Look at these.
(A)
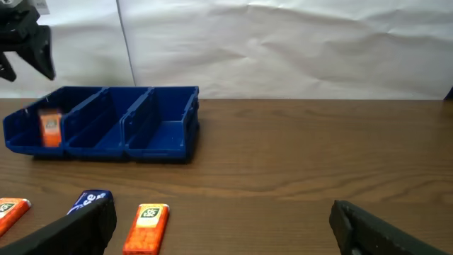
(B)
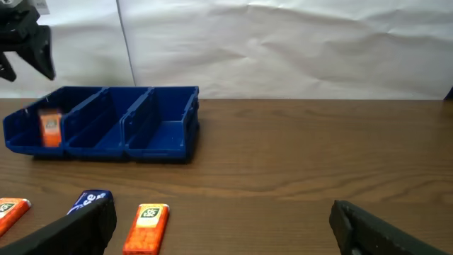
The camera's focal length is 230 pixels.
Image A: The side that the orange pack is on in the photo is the left.
